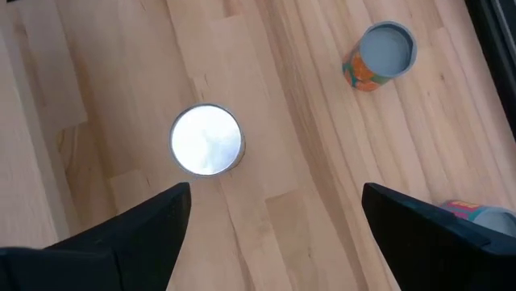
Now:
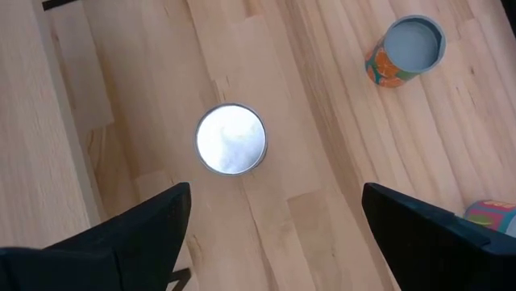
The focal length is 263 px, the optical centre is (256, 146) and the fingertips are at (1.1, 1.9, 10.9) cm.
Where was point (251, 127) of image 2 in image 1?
[227, 128]
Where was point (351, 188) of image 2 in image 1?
[328, 188]
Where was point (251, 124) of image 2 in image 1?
[228, 124]
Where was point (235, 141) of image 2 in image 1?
[212, 142]
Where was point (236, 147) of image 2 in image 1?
[212, 147]
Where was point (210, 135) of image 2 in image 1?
[185, 135]
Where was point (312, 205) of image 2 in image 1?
[290, 206]
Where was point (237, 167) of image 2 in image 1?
[213, 168]
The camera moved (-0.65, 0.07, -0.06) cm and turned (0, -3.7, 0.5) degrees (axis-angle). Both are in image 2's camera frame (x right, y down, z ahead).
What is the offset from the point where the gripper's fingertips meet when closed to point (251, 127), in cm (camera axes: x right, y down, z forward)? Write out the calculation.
In image 1: (227, 128)
Lens distortion: small
Without the rotation = (227, 128) rotated by (0, 3.7, -0.5) degrees = (244, 128)
Disparity in x = 244 - 251 = -7 px, too small to triangulate
Depth ≈ 24.3 cm
Right of the camera = (x - centre x) × depth / focal length = (251 - 256) × 24.3 / 263 = -0.5 cm
Down from the camera = (y - centre y) × depth / focal length = (127 - 146) × 24.3 / 263 = -1.8 cm
Offset = (right, down, depth) - fingertips = (-0.5, -1.8, 24.3) - (1.1, 1.9, 10.9) = (-1.6, -3.7, 13.4) cm
Between the fingers? no
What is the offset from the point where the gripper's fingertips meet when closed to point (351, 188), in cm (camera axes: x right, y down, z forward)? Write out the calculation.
In image 1: (328, 188)
Lens distortion: small
Without the rotation = (328, 188) rotated by (0, 3.7, -0.5) degrees = (347, 188)
Disparity in x = 347 - 351 = -4 px, too small to triangulate
Depth ≈ 33.2 cm
Right of the camera = (x - centre x) × depth / focal length = (351 - 256) × 33.2 / 263 = 12.0 cm
Down from the camera = (y - centre y) × depth / focal length = (188 - 146) × 33.2 / 263 = 5.3 cm
Offset = (right, down, depth) - fingertips = (12.0, 5.3, 33.2) - (1.1, 1.9, 10.9) = (10.9, 3.4, 22.3) cm
Between the fingers? no
